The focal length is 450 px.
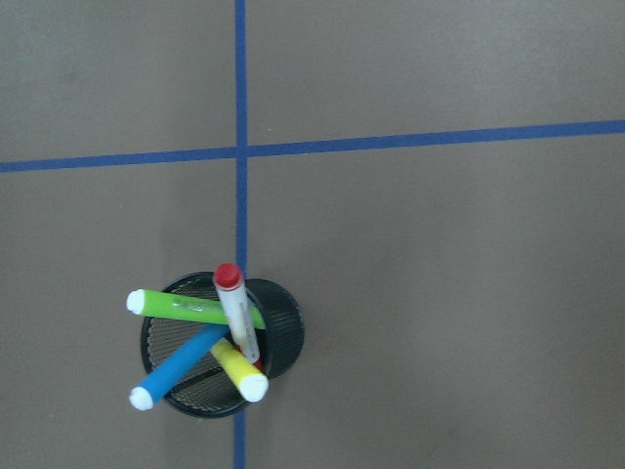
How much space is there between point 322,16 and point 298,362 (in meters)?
0.296

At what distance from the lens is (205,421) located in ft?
1.253

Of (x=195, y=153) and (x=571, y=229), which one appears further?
(x=195, y=153)

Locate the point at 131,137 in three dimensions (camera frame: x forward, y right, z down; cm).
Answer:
(42.4, -17.1, -9.0)

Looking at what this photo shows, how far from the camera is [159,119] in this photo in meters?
0.419

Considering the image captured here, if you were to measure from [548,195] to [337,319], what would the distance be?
18.7 centimetres

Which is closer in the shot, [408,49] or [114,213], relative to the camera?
[408,49]

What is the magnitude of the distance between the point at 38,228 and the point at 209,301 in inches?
9.07

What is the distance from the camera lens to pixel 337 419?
357 mm

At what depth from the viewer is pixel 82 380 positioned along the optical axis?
411mm

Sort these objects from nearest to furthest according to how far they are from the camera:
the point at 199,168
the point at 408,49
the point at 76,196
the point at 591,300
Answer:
the point at 591,300 < the point at 408,49 < the point at 199,168 < the point at 76,196

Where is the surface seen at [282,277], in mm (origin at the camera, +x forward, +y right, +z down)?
(378, -25, 37)

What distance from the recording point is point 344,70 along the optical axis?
1.257 feet

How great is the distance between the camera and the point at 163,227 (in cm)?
40.8

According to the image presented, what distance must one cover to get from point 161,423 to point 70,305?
14.0 cm

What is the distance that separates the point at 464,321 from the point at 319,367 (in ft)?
0.391

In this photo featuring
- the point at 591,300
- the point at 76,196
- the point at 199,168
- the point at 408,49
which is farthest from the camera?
the point at 76,196

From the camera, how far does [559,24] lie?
348 mm

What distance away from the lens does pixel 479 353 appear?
13.32 inches

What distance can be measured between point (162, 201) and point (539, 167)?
317mm

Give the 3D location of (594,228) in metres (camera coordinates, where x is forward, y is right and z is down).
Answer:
(0.329, 0.206, -0.003)

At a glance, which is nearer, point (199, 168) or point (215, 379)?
point (215, 379)

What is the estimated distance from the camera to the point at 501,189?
0.346 meters
